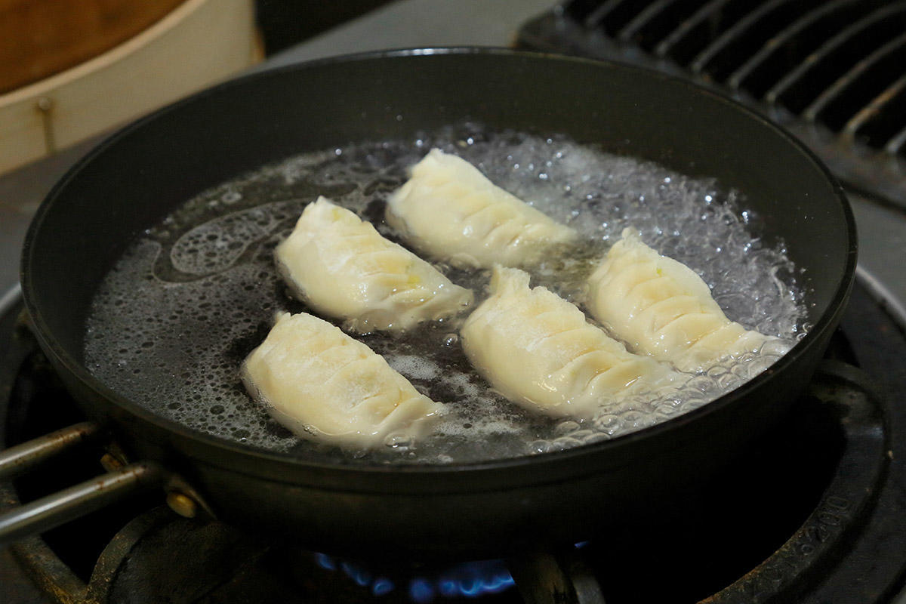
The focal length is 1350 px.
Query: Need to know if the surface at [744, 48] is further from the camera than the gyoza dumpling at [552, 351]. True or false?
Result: true
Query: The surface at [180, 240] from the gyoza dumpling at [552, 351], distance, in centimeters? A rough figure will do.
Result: about 18 cm
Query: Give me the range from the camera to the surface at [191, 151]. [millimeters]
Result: about 584 mm
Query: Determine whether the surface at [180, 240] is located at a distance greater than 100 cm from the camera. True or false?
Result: false
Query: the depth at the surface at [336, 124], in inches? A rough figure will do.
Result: about 24 in
